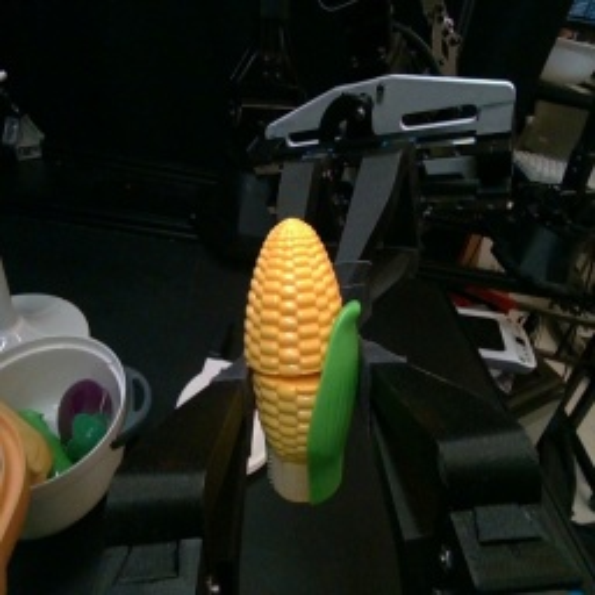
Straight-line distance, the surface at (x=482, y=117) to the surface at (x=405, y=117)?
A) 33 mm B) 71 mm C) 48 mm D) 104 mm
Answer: A) 33 mm
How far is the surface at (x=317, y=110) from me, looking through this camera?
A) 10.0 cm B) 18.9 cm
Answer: B) 18.9 cm
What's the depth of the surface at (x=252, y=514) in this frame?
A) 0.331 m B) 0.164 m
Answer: A) 0.331 m
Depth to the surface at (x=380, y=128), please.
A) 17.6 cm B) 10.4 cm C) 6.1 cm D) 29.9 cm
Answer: A) 17.6 cm
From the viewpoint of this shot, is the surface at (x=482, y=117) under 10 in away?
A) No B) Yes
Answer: B) Yes
